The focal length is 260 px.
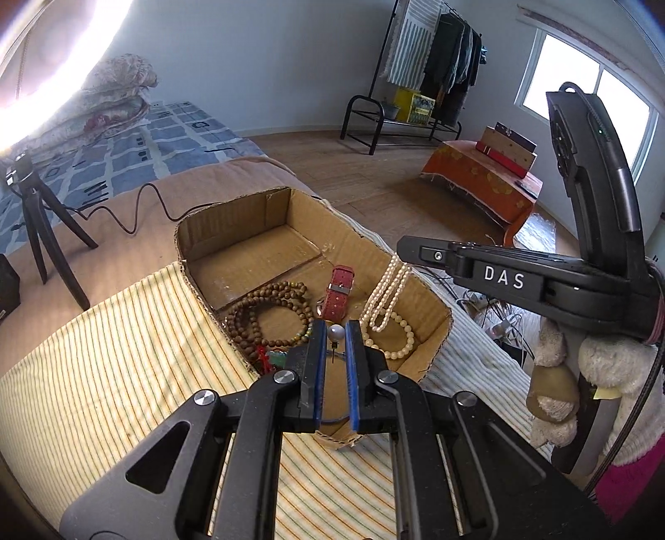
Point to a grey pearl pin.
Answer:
(336,332)

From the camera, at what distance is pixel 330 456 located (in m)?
0.17

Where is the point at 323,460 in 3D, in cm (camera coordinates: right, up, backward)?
(-0.8, -16.2, -16.3)

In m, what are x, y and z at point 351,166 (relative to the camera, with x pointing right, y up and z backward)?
(0.105, 0.553, -1.414)

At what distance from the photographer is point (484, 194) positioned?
1.25 m

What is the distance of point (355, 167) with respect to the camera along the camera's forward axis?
56.12 inches

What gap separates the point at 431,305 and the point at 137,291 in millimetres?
323

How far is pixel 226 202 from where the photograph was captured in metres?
0.27

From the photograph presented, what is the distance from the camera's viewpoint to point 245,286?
0.26m

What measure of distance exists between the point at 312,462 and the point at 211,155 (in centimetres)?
62.2

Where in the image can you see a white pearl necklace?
(388, 295)

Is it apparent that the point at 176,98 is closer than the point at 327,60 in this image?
Yes

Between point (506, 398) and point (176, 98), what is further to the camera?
point (176, 98)

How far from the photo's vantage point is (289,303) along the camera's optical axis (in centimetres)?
26.2

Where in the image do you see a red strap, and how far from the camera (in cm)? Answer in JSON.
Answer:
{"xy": [338, 293], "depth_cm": 22.5}

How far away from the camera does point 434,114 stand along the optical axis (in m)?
1.98

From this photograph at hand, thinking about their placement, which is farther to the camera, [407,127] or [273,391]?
[407,127]

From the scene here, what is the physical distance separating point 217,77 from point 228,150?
3.428 feet

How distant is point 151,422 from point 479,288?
0.26 metres

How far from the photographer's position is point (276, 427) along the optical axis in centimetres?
6.0

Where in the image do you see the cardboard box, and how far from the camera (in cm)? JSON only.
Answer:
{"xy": [232, 226], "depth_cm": 29.3}
